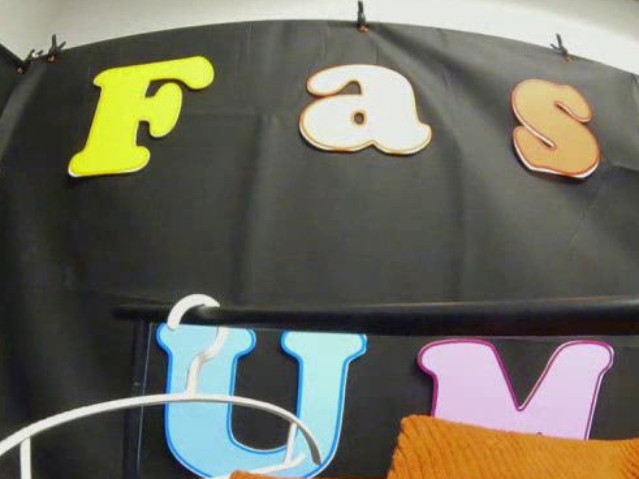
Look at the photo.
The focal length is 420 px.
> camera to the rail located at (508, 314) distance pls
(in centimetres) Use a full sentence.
The camera is separated from the rail located at (508, 314) by 16cm.
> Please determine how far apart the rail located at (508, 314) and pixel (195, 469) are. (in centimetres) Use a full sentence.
The Euclidean distance from the rail located at (508, 314) to pixel (195, 469) measures 60cm.
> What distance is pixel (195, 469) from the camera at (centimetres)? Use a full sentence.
Measured from the camera, pixel (195, 469) is 54cm away.
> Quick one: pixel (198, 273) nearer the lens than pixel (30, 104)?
yes
